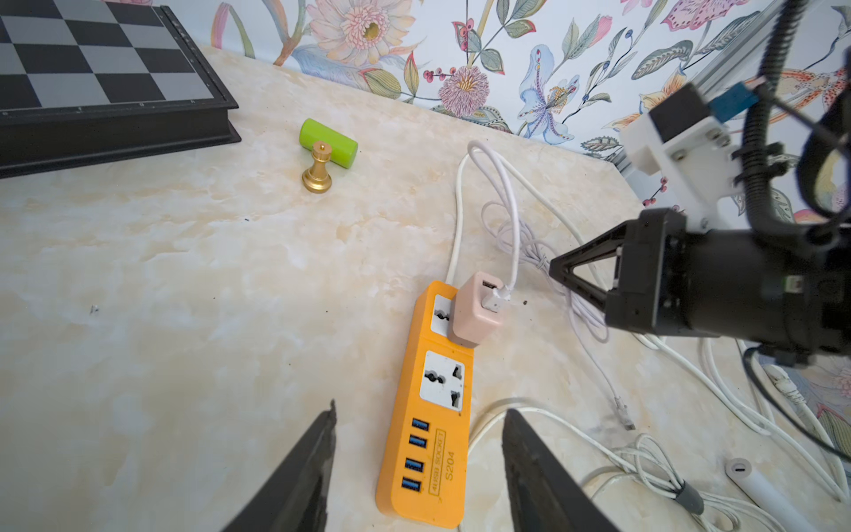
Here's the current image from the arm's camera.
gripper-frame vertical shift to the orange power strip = Down by 10 centimeters.
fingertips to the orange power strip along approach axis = 5 centimeters.
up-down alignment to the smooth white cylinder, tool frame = Down by 24 centimeters.
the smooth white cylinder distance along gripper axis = 11 centimeters.
